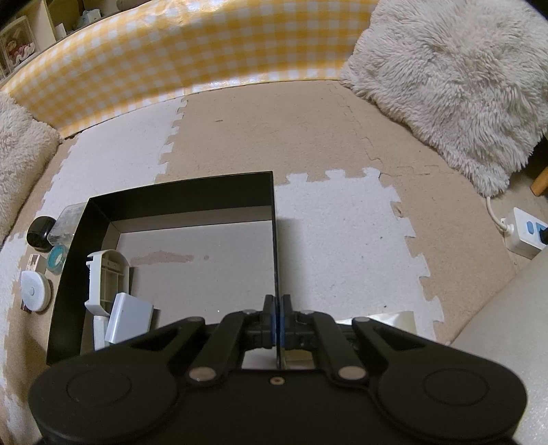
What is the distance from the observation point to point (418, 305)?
20.7 cm

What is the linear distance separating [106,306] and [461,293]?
339mm

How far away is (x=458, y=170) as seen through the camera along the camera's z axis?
11.51 inches

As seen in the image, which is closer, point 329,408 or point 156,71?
point 329,408

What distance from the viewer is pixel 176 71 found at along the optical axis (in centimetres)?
38.6

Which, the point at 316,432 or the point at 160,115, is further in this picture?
the point at 160,115

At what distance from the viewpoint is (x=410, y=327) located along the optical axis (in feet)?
0.644

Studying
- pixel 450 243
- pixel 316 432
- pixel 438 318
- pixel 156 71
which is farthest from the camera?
pixel 156 71

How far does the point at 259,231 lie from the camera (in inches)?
9.92

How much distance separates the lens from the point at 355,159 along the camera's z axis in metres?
0.307

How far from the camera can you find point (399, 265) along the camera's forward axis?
0.229 meters

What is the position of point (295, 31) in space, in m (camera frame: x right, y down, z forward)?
(0.027, -0.364, 0.342)

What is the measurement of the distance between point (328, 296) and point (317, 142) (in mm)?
212

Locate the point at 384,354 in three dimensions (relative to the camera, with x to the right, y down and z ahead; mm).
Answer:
(29, 32, 61)

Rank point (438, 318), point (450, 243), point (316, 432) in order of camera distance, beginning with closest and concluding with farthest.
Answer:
point (316, 432)
point (438, 318)
point (450, 243)

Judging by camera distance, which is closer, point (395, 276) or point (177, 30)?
point (395, 276)

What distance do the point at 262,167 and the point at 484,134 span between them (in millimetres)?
302

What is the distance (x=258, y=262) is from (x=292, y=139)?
0.189 metres

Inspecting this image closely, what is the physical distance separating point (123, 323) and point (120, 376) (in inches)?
6.41

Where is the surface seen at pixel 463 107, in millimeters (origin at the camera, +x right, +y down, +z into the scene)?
(239, -169, 234)

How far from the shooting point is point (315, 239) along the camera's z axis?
249 millimetres

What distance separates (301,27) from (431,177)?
33.6 centimetres

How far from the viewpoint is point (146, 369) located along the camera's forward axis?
0.172ft
